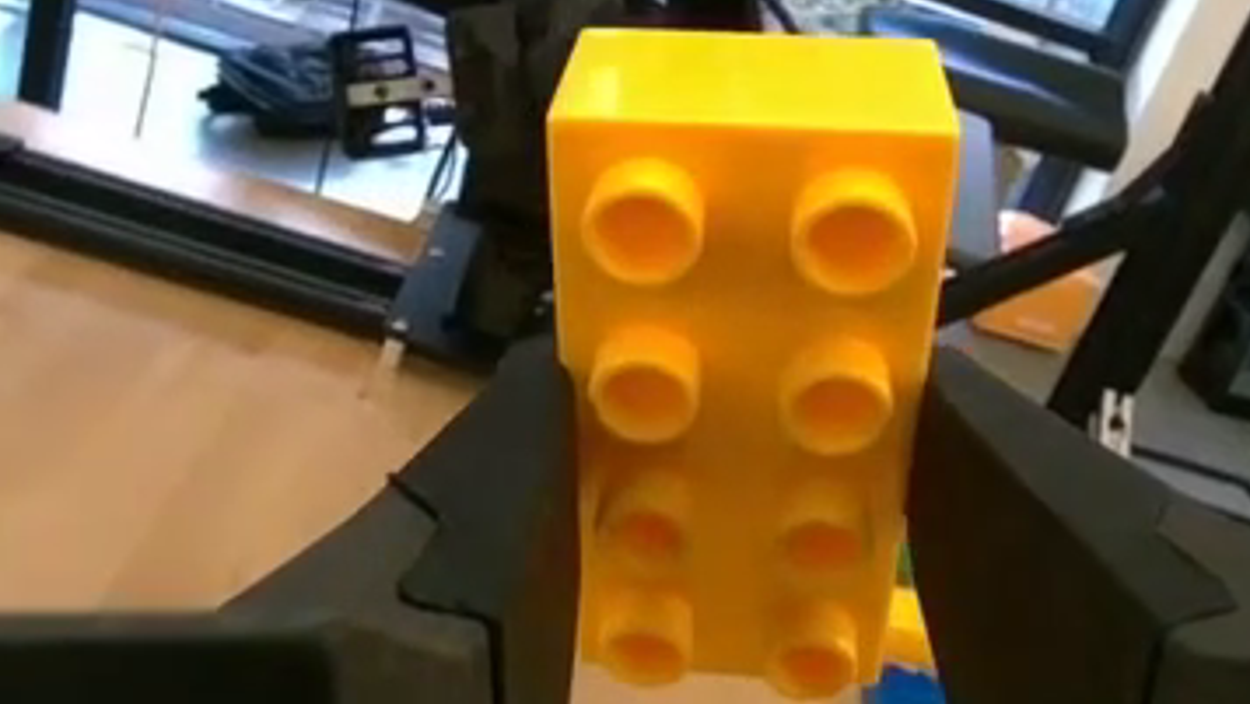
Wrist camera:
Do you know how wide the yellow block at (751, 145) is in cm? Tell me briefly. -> roughly 3.0 cm
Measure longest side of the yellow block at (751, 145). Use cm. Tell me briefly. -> Probably 6.1 cm.
